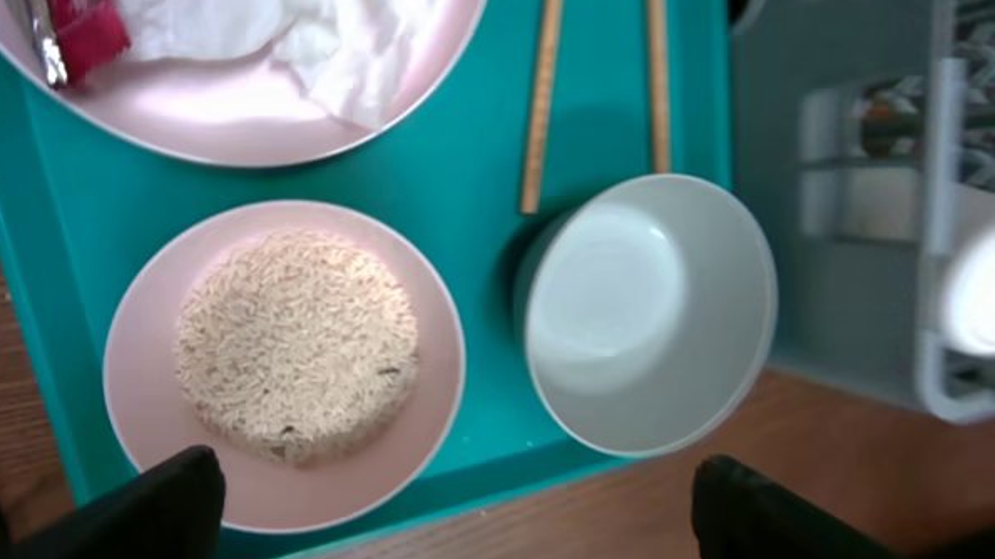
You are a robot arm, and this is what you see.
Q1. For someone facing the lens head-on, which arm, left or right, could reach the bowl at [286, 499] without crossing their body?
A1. right

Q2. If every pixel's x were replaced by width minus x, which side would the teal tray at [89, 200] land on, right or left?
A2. right

